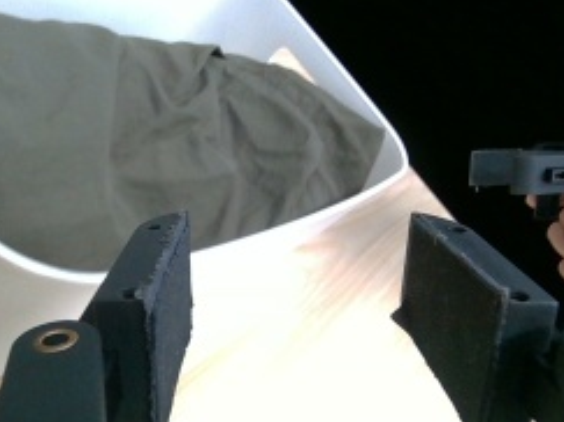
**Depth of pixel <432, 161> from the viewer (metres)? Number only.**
1.365

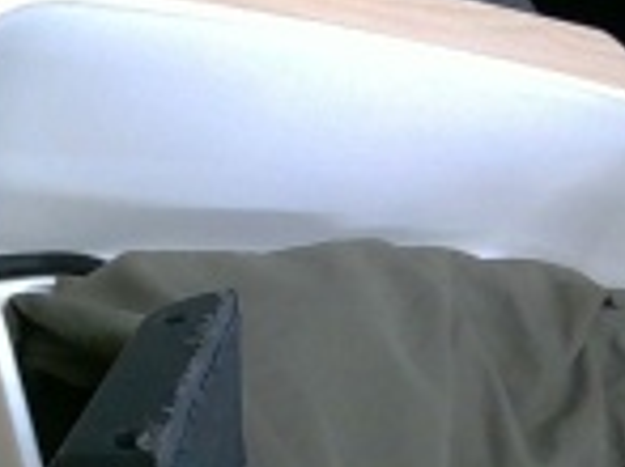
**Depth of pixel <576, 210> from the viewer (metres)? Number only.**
0.346

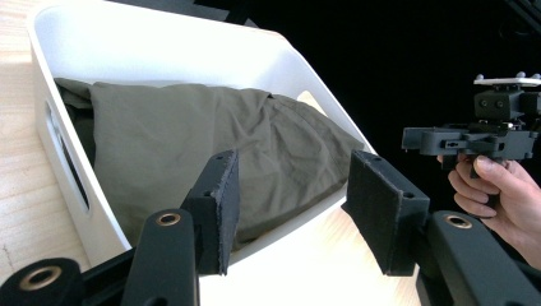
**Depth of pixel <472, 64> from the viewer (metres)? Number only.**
1.035

